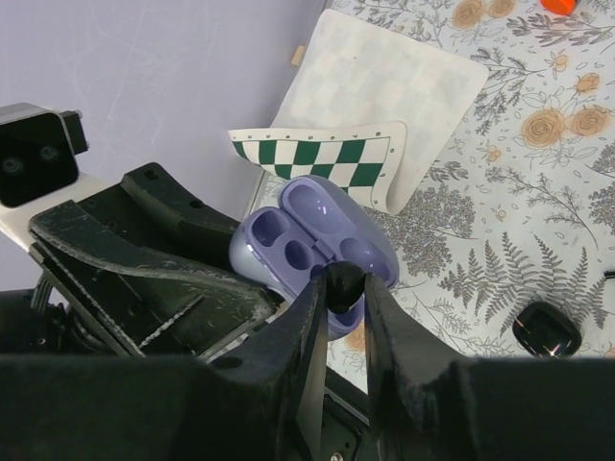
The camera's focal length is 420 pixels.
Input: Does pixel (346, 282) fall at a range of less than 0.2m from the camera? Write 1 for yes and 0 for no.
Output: 1
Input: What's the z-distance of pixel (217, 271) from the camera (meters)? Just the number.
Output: 0.179
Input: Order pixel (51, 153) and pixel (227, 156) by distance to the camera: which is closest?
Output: pixel (51, 153)
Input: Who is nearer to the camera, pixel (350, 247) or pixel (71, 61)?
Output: pixel (350, 247)
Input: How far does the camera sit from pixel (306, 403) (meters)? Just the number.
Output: 0.073
